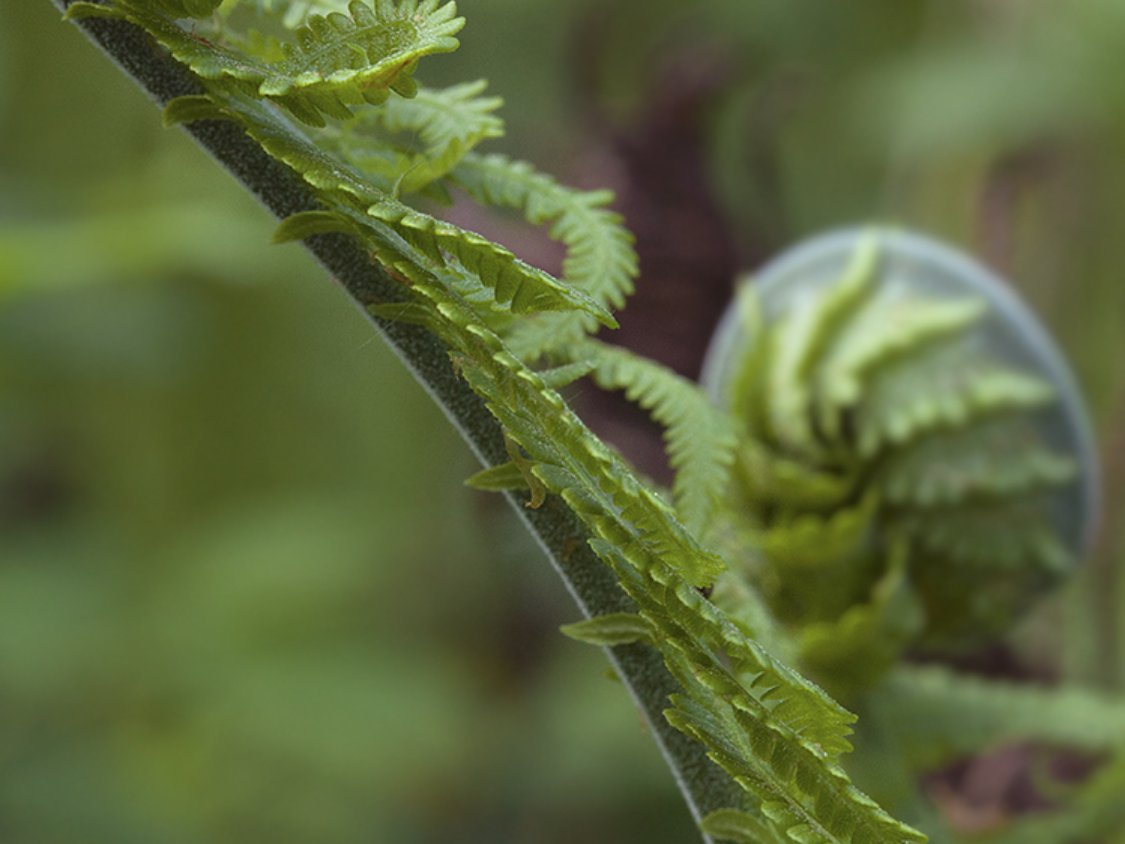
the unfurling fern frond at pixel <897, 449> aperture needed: 3.5 cm
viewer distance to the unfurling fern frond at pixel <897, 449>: 30.7 cm
